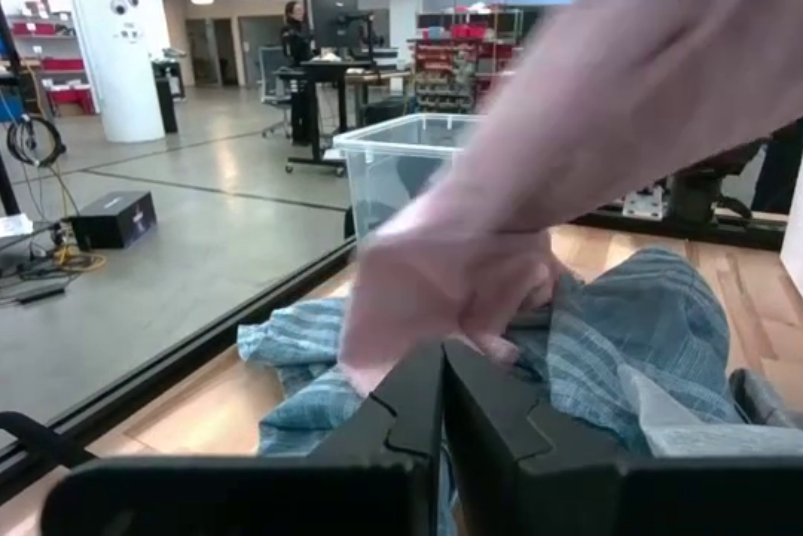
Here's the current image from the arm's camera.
[request] How far off is the blue-striped cloth near <631, 343> from the hand's fingertips? In centimetres, please.
[reply] 15.9 cm
